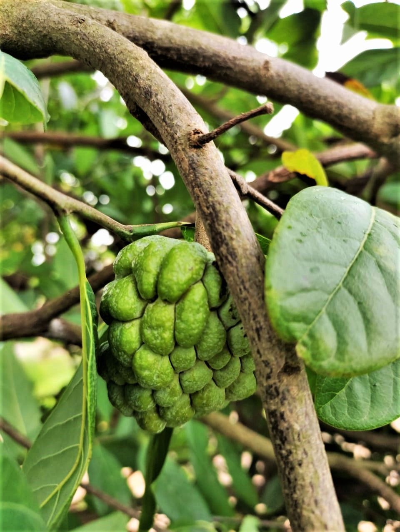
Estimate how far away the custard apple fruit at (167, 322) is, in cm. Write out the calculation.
Edges: (156, 234), (156, 433)
True size ~ 7.7 cm
Size in the image = 433 - 234 = 199 px
Focal length ~ 610 px
Depth = focal length * true size / size in the image = 610 * 7.7 / 199 = 23.6 cm
